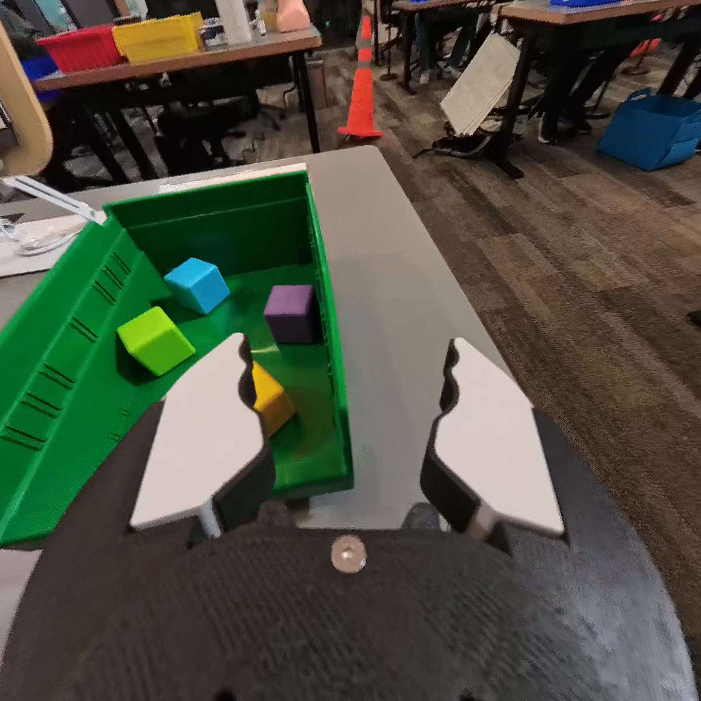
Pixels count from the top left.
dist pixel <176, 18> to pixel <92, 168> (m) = 2.25
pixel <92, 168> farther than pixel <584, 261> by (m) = 1.35
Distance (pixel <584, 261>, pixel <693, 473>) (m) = 0.94
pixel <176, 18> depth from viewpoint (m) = 1.21
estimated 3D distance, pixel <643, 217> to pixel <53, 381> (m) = 2.28
